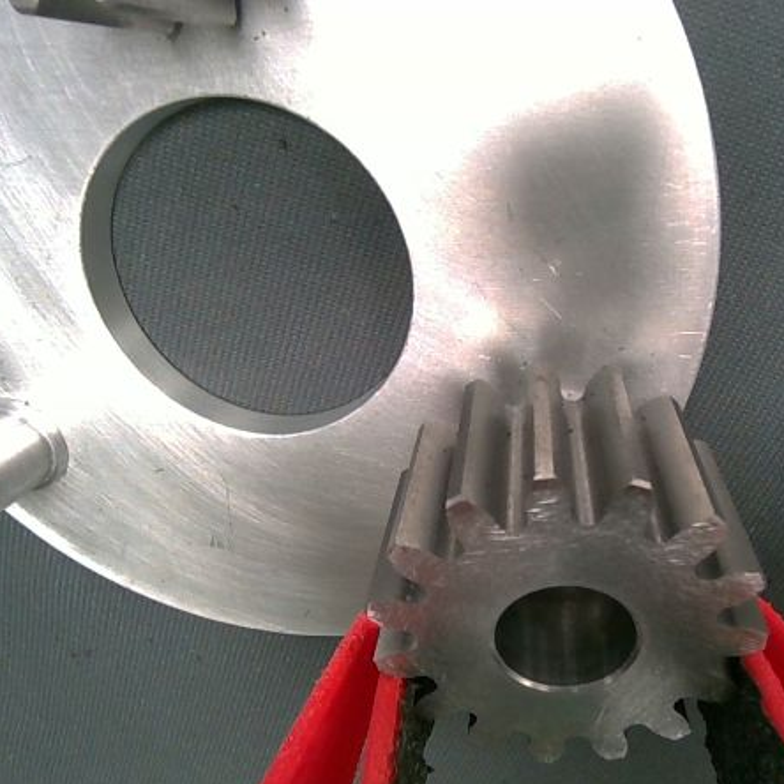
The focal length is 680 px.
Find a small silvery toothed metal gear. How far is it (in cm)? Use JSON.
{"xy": [571, 581], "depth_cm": 6.8}
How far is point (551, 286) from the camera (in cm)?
9.6
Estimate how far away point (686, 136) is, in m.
0.09
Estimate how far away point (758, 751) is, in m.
0.07
